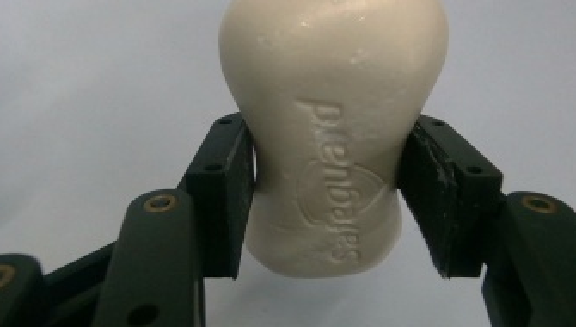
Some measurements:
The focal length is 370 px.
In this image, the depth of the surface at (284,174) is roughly 10 cm.
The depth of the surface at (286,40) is 8 cm.
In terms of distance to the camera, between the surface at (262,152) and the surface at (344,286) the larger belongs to the surface at (344,286).
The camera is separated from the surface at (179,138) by 18 cm.
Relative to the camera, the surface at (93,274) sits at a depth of 7 cm.
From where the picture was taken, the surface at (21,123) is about 18 cm away.
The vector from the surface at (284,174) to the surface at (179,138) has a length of 10 cm.
